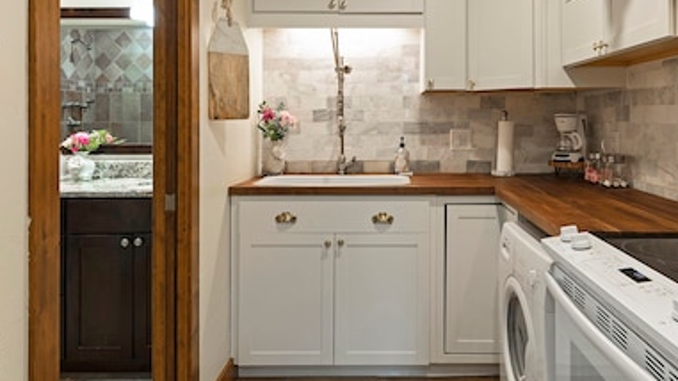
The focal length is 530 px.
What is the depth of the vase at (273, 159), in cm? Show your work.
Edges: (269, 139), (269, 175)
Physical size: about 21.2 cm
Size in pixels = 175 - 139 = 36 px
Distance = focal length * physical size / size in pixels = 530 * 21.2 / 36 = 312.1 cm
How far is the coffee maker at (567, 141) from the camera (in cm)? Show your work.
Edges: (570, 113), (570, 162)
Physical size: about 27.5 cm
Size in pixels = 162 - 113 = 49 px
Distance = focal length * physical size / size in pixels = 530 * 27.5 / 49 = 297.4 cm
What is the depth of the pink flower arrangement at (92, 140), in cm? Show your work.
Edges: (59, 146), (124, 139)
Physical size: about 36.8 cm
Size in pixels = sqrt((124 - 59)^2 + (146 - 139)^2) = 65 px
Distance = focal length * physical size / size in pixels = 530 * 36.8 / 65 = 300.1 cm
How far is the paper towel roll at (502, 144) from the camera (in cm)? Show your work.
Edges: (506, 119), (503, 176)
Physical size: about 32.4 cm
Size in pixels = sqrt((506 - 503)^2 + (176 - 119)^2) = 57 px
Distance = focal length * physical size / size in pixels = 530 * 32.4 / 57 = 301.3 cm
